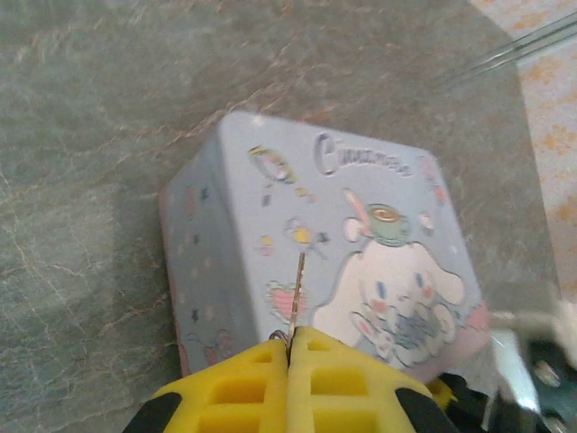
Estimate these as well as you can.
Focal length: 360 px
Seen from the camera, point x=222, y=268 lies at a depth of 0.135 metres.
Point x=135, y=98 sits 0.193 metres from the camera.
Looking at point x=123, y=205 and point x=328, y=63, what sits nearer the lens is point x=123, y=205.
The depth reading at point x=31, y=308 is 0.151 metres.
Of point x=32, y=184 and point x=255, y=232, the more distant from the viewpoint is point x=32, y=184.
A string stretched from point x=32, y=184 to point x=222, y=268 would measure 0.098 metres.
